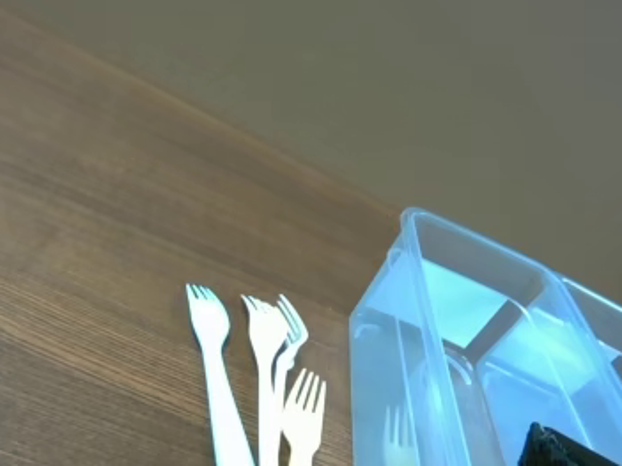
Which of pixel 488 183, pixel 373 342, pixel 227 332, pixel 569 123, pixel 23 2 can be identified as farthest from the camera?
pixel 488 183

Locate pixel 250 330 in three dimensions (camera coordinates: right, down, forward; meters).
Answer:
(-0.039, 0.062, 0.360)

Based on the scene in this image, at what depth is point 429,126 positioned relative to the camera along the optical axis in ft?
2.019

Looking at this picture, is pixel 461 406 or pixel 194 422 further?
pixel 461 406

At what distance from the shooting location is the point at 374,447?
32.4cm

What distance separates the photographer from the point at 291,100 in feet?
1.959

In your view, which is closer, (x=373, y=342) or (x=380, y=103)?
(x=373, y=342)

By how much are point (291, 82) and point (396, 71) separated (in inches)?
4.05

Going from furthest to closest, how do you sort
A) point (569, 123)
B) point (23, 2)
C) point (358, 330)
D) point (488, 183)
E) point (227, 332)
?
point (488, 183), point (569, 123), point (23, 2), point (358, 330), point (227, 332)

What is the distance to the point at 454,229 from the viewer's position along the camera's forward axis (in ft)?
1.398

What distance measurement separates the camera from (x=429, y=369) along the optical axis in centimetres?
28.9

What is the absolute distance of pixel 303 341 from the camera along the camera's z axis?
1.226 ft

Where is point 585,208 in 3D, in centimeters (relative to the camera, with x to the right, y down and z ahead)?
(29.9, -2.7, 66.9)

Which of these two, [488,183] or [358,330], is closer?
[358,330]

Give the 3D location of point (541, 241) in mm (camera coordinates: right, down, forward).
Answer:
(263, 11, 695)

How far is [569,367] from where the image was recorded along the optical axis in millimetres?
413

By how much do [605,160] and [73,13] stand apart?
561mm

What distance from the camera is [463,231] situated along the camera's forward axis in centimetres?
42.7

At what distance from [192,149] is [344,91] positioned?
17.0 cm

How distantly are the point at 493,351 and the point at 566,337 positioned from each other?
73 millimetres

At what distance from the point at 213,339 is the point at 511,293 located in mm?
233

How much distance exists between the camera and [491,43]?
22.33 inches

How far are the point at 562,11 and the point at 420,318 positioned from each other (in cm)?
37.7
